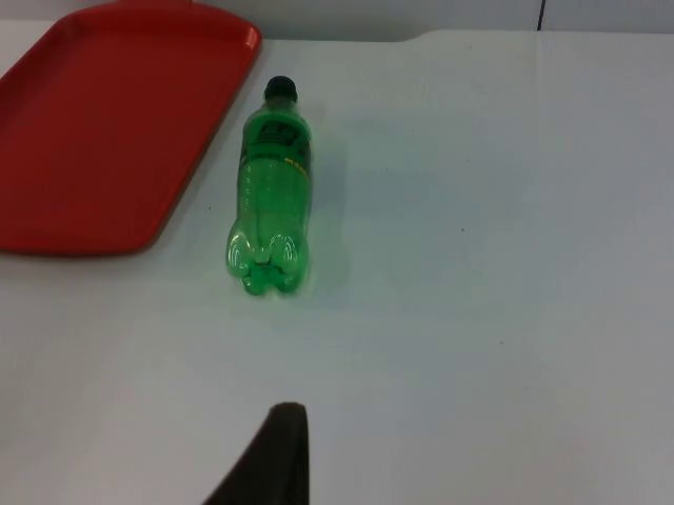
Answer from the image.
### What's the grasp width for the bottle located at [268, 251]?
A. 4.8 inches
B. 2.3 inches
B

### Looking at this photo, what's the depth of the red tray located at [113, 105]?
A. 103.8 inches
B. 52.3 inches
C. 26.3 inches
C

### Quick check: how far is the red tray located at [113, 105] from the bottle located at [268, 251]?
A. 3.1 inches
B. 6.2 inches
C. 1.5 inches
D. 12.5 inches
D

